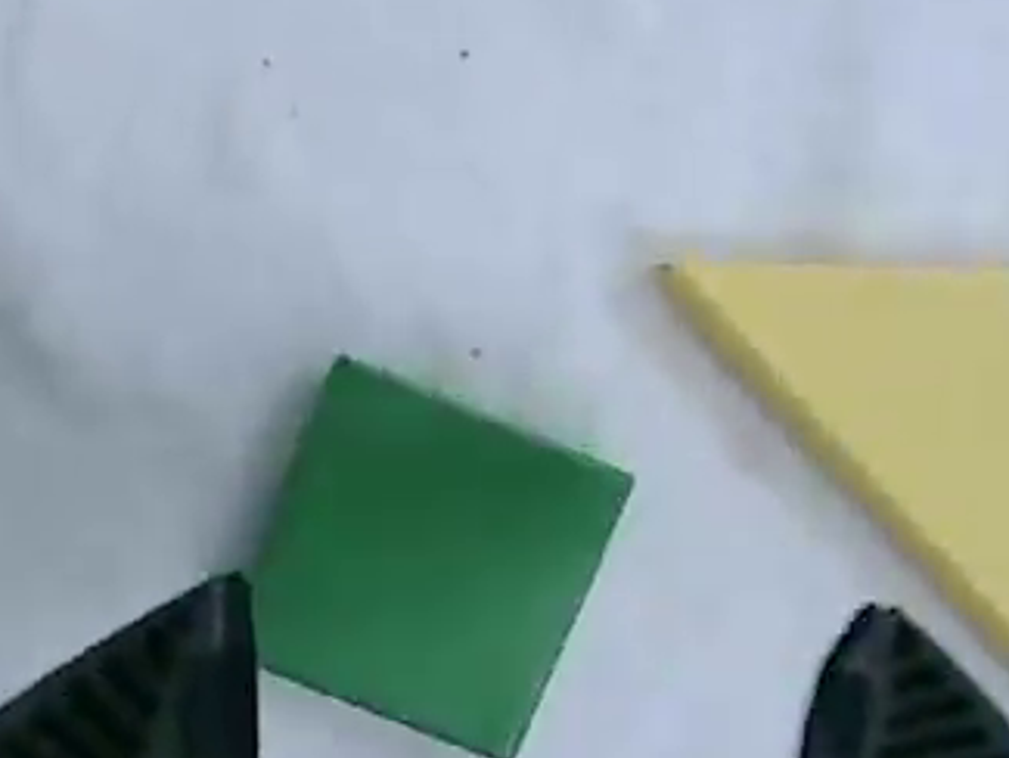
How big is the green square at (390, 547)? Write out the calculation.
Actual size: about 3.6 cm
Edges: (281, 502), (574, 623)
Size in the image = sqrt((574 - 281)^2 + (623 - 502)^2) = 317 px
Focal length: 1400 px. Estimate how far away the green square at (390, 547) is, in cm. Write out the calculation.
Distance from the camera = focal length * actual size / size in the image = 1400 * 3.6 / 317 = 15.9 cm
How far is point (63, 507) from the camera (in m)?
0.159
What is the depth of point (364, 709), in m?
0.160
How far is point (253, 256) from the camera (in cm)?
15.8
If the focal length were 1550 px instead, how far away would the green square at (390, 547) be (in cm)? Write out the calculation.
Distance from the camera = focal length * actual size / size in the image = 1550 * 3.6 / 317 = 17.6 cm
